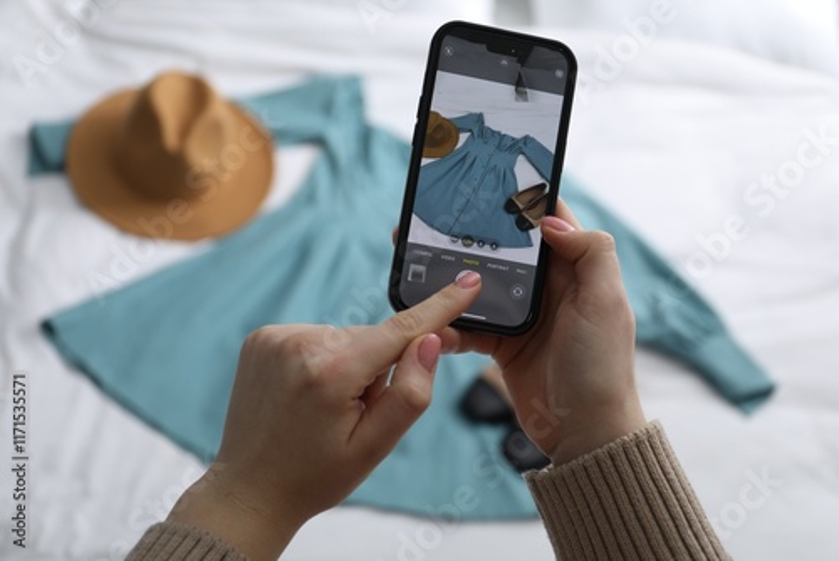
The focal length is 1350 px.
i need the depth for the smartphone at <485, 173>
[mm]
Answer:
649
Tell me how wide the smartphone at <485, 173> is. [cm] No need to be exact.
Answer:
7
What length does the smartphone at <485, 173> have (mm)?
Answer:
143
